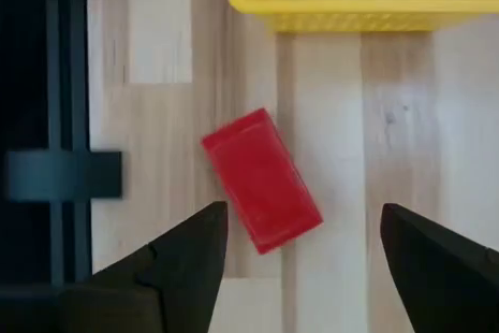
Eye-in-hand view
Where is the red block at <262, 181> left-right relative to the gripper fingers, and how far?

I'd say 1.6 cm to the left.

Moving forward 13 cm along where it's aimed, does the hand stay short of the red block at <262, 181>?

No.

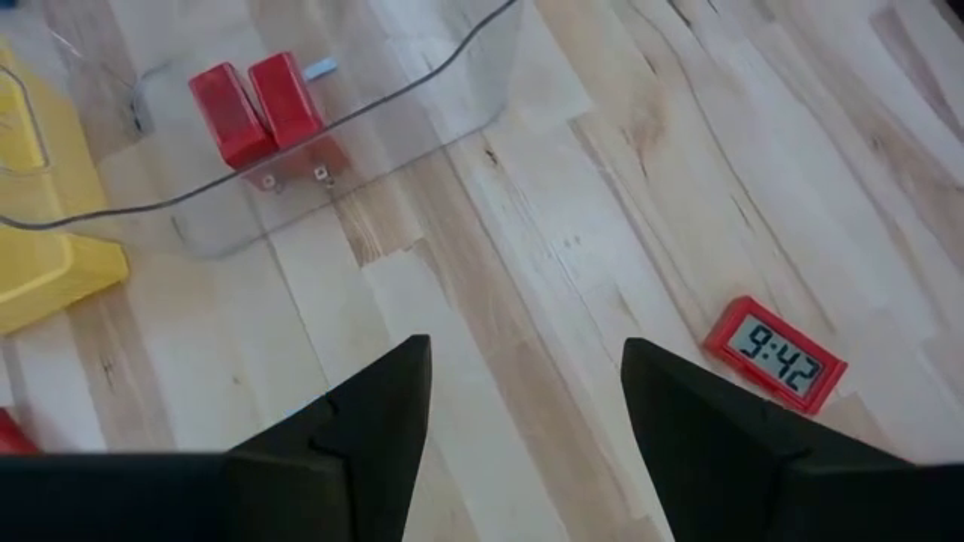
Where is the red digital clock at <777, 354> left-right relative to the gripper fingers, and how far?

I'd say 15.0 cm to the right.

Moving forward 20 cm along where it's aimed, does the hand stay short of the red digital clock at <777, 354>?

No.

